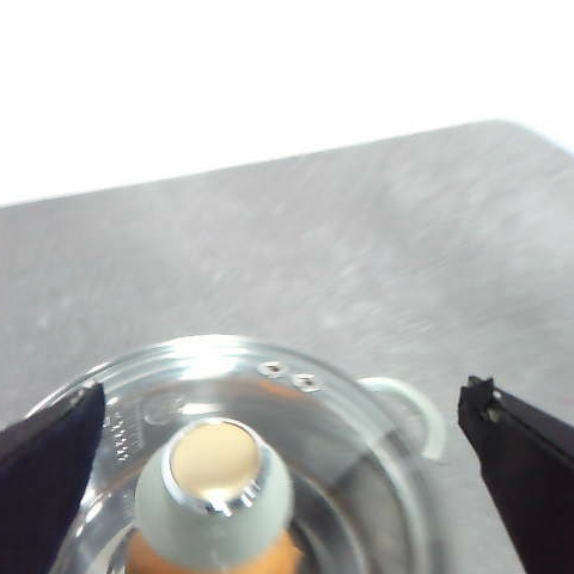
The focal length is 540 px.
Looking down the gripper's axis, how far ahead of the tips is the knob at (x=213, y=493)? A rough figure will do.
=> about 6 centimeters
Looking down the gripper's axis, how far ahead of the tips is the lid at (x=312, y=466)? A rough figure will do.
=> about 18 centimeters
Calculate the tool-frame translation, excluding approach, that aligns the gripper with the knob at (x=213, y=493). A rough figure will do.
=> left 3 centimeters, down 8 centimeters
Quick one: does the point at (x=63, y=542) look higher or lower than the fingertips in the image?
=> lower
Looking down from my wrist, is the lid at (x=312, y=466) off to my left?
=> no
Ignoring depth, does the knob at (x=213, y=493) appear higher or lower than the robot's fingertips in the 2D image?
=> lower
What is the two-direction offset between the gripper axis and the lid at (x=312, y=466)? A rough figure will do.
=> right 2 centimeters, down 17 centimeters
